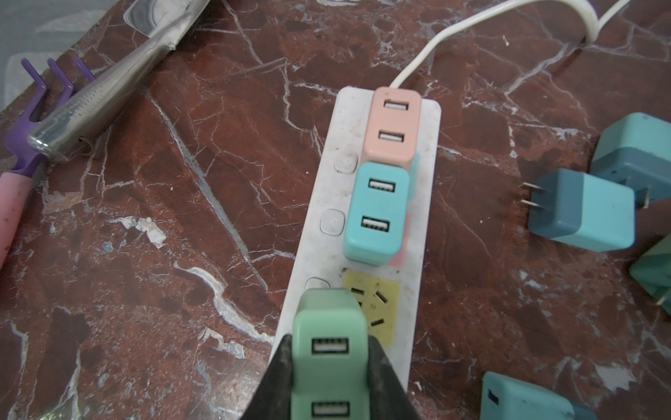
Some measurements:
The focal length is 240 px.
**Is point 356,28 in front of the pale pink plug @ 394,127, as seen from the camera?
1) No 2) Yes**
1

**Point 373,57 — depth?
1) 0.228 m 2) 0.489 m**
1

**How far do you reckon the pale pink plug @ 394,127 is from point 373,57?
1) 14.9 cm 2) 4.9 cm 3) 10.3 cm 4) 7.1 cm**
1

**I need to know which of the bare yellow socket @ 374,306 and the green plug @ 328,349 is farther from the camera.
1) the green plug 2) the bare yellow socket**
2

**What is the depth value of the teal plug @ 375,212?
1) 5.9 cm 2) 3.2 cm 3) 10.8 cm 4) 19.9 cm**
3

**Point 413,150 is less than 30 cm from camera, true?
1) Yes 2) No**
1

